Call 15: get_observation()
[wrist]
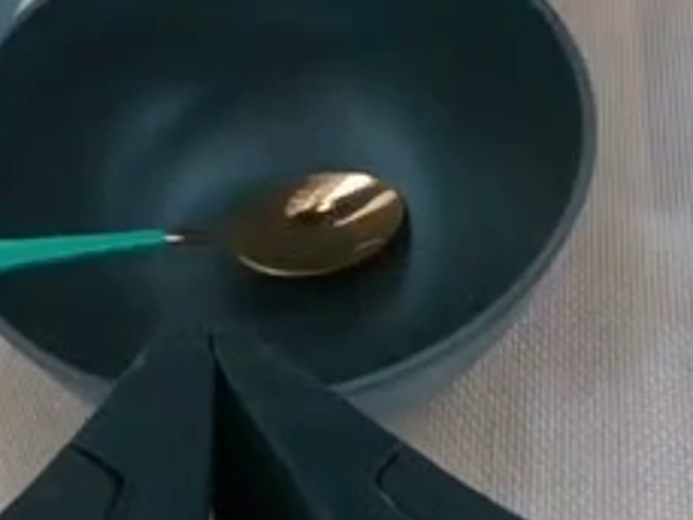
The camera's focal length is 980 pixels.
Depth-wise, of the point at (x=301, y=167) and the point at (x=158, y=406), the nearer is the point at (x=158, y=406).
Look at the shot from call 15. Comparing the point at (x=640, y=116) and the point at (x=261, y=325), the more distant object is the point at (x=640, y=116).
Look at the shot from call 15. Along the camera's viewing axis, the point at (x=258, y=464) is 3.2 inches out.
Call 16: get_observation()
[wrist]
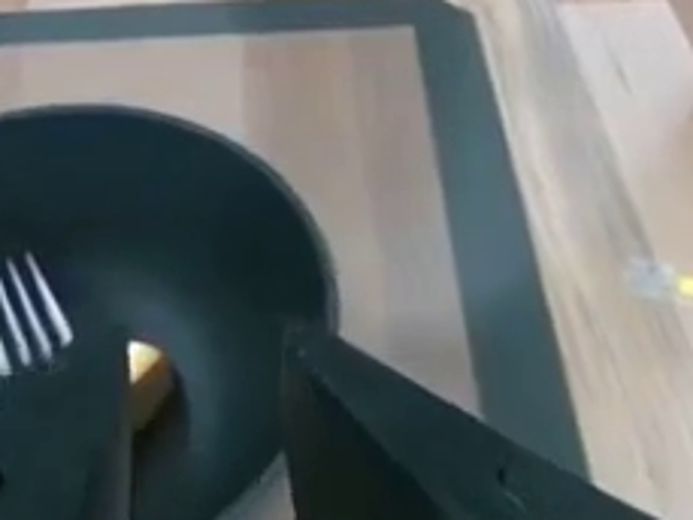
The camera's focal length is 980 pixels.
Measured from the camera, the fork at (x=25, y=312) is 11.4 inches away.
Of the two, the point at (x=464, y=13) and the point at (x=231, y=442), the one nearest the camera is the point at (x=231, y=442).
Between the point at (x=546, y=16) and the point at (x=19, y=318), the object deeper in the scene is the point at (x=546, y=16).
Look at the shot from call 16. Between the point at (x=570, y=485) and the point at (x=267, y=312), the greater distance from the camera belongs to the point at (x=267, y=312).
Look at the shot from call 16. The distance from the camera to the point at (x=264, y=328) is 10.8 inches.
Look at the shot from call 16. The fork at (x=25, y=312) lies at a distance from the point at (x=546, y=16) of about 10.0 inches.
